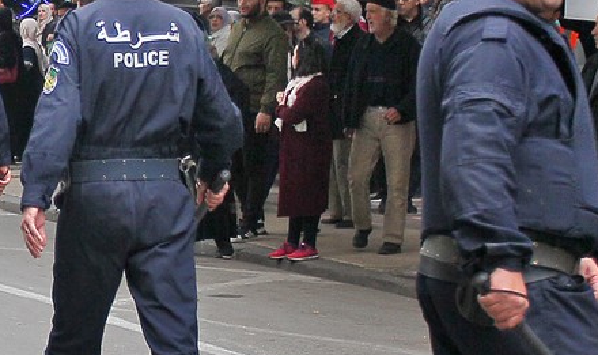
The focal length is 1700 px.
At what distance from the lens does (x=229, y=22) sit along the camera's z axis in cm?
1494

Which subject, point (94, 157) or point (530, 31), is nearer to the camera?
point (530, 31)

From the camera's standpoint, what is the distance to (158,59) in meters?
5.87

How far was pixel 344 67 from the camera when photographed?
13.2m

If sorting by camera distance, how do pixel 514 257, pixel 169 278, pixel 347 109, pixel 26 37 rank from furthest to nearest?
pixel 26 37 → pixel 347 109 → pixel 169 278 → pixel 514 257

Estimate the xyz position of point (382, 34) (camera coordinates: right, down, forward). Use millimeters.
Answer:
(614, -1048, 12475)

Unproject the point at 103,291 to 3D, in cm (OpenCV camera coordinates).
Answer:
(-67, 39, 581)

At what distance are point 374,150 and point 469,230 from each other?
8.44 metres

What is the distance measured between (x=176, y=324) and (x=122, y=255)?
0.30m

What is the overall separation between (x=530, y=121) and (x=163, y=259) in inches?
73.0

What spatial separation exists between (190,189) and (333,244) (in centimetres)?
748

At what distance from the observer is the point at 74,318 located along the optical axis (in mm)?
5790

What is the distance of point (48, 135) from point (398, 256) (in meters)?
7.30

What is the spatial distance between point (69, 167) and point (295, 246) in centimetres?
701

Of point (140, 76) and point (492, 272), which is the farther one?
point (140, 76)

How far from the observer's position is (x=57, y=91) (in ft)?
18.8

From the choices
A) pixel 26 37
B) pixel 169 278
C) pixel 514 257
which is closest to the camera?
pixel 514 257

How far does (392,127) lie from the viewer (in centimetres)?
1244

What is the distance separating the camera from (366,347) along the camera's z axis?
9.32 meters

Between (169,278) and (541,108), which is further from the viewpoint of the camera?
(169,278)

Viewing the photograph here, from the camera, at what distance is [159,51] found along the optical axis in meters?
5.89

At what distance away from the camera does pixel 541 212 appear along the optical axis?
4352mm

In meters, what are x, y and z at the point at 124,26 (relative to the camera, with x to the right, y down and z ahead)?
(-0.60, -0.52, 5.86)
